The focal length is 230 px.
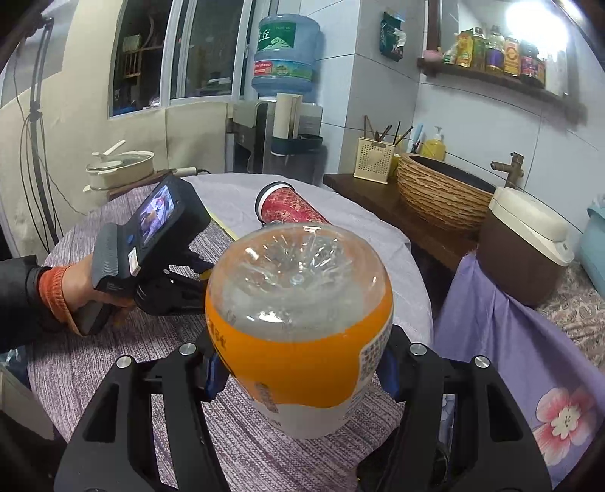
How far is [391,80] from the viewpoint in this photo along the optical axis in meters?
0.725

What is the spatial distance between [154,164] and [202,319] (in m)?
0.987

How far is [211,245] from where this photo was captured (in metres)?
0.383

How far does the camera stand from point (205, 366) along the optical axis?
7.3 centimetres

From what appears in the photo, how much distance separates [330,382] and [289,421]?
0.049m

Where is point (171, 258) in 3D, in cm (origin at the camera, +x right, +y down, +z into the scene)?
(-10.7, 1.1, 16.7)

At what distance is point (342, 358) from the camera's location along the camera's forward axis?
0.062 meters

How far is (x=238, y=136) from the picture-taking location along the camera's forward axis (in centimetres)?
94.9

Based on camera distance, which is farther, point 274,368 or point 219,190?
point 219,190

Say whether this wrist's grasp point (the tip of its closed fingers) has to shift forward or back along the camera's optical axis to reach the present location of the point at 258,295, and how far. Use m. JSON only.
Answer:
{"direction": "back", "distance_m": 0.059}

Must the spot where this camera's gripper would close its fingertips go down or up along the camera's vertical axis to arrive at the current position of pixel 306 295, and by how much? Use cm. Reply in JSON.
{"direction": "up", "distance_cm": 2.1}

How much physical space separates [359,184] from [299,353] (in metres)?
0.768

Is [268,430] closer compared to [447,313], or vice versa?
[268,430]

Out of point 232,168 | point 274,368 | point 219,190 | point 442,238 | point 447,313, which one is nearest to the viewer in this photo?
point 274,368

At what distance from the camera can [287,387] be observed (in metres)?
0.064

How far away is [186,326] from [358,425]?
0.725 feet

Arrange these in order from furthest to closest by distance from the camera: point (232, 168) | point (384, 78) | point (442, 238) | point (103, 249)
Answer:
point (232, 168), point (384, 78), point (442, 238), point (103, 249)

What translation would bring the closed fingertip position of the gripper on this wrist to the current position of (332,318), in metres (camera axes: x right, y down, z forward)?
(0.007, -0.015, -0.065)

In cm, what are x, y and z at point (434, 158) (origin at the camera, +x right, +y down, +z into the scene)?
(53.5, -35.4, 79.6)

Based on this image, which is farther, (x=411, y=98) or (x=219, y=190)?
(x=411, y=98)

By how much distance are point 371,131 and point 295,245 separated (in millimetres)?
890

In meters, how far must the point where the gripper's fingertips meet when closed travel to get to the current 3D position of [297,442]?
0.143

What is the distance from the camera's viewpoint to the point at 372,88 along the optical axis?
71.6cm

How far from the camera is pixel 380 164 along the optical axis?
2.593 ft

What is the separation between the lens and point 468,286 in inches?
15.78

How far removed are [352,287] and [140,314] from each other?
293 mm

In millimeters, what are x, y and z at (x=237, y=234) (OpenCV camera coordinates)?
(-121, -19, 417)
